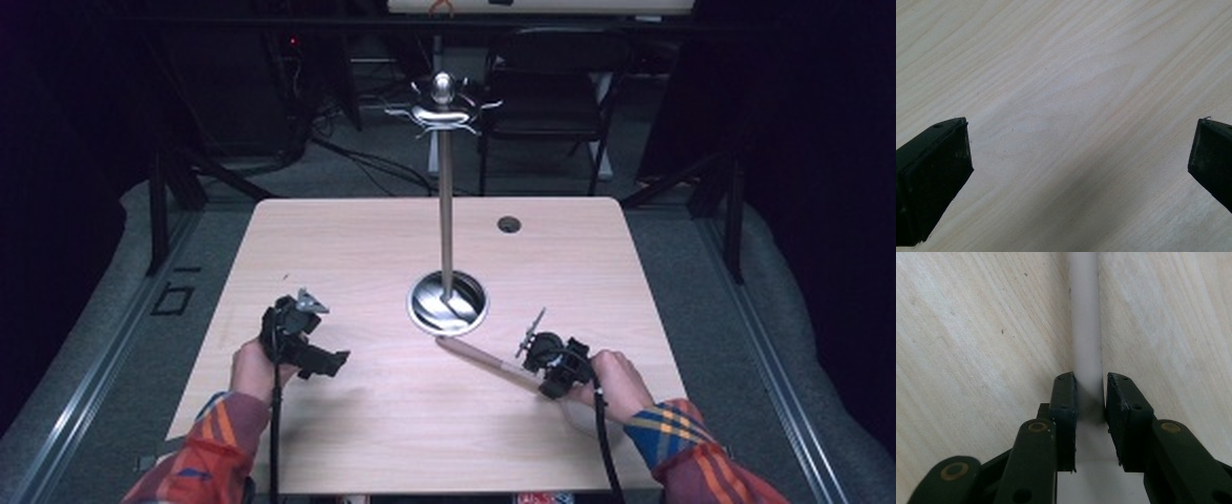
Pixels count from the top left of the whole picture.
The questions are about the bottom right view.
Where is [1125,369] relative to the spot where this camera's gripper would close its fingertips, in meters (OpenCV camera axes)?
(0.020, -0.011, 0.007)

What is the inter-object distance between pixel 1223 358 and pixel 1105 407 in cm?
7.8

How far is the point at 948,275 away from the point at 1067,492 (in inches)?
4.52

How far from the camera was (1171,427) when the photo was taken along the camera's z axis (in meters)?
0.069

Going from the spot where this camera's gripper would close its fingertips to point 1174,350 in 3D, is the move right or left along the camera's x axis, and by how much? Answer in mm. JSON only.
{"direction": "right", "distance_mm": 47}

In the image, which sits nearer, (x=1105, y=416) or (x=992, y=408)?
(x=1105, y=416)

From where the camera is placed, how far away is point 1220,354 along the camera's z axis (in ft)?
0.398

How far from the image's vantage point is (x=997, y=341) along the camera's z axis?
0.113 m

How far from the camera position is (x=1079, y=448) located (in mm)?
97

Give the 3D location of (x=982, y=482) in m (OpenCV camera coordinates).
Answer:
(-0.021, 0.027, 0.060)

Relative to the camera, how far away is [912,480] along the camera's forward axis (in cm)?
12.1

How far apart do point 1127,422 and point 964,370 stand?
83 millimetres

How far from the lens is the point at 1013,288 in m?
0.109

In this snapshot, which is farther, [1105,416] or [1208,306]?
[1208,306]

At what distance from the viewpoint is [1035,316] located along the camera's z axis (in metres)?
0.112

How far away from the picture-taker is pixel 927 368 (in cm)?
11.2

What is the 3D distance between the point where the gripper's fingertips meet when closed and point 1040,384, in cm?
2.5

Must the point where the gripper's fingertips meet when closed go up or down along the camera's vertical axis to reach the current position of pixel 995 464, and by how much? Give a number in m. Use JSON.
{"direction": "down", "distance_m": 0.018}

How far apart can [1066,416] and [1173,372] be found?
7.8cm

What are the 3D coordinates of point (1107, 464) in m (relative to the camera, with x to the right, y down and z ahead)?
(0.020, 0.039, 0.102)

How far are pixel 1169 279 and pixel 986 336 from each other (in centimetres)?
9.5

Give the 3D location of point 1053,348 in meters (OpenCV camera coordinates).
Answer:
(-0.005, -0.015, 0.115)

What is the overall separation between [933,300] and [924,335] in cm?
1.7

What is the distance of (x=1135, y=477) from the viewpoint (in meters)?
0.109
